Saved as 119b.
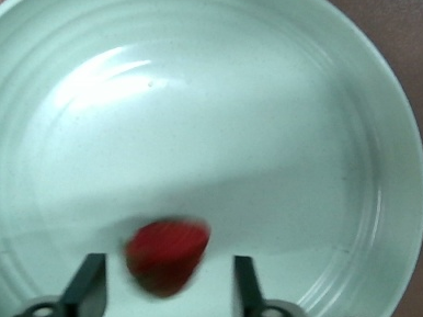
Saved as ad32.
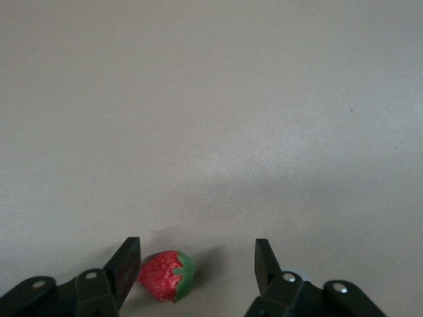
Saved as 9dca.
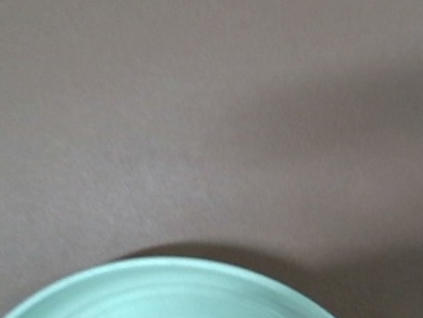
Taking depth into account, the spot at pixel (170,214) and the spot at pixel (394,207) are 9.5 centimeters apart.
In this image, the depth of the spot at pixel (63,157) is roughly 24.3 centimeters.
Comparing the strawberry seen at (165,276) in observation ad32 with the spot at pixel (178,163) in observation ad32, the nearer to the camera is the strawberry seen at (165,276) in observation ad32.
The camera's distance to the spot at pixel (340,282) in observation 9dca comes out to 22.4 centimeters.
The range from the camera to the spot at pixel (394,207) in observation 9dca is 22.1 centimeters.
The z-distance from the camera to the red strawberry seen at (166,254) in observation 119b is 17.9 centimeters.
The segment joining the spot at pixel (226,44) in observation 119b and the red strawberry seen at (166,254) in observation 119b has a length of 8.9 centimeters.
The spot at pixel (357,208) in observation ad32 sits 21.8 centimeters from the camera.
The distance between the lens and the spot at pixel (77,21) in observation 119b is 15.6 centimeters.
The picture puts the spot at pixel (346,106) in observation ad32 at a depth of 23.6 centimeters.
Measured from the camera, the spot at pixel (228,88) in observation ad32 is 21.2 centimeters away.
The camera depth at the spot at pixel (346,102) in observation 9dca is 22.4 centimeters.
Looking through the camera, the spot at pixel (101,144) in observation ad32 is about 18.2 centimeters away.
